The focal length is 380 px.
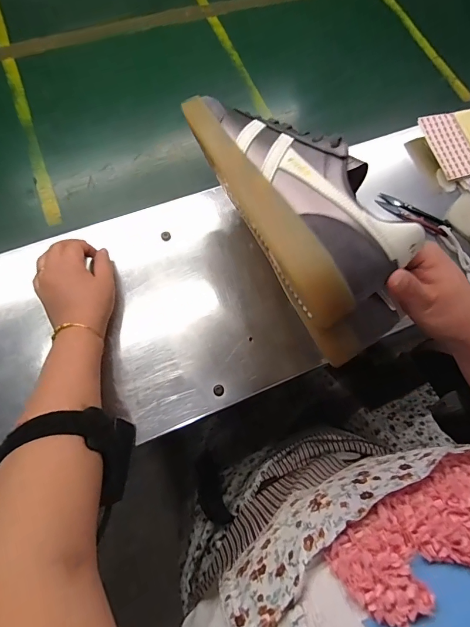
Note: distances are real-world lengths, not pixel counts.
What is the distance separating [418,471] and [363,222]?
152 millimetres

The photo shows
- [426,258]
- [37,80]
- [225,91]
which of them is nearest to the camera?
[426,258]

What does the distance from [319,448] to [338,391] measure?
175mm

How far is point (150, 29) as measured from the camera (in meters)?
0.611

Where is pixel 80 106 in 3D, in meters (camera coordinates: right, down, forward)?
(-0.260, -0.353, 0.609)

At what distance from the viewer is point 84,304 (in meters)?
0.390

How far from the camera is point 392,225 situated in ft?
0.811

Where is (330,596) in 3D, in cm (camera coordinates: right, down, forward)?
(4.2, 12.1, 17.8)

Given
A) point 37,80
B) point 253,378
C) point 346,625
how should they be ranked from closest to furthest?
point 346,625
point 253,378
point 37,80

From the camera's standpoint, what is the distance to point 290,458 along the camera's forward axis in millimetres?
447

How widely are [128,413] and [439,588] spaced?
1.024 ft

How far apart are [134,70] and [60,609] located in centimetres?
71.6

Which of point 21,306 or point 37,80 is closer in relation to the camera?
point 21,306

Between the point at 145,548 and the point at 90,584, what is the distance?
29.00 inches

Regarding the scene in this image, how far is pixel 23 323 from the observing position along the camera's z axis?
0.435m

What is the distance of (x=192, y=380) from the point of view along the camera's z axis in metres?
0.424

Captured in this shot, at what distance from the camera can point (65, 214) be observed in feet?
1.635

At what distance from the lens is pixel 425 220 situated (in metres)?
0.490

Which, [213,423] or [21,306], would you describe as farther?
[213,423]

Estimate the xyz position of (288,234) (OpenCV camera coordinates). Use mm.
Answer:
(37, -55, 252)

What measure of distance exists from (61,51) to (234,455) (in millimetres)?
688

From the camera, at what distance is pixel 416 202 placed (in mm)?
511
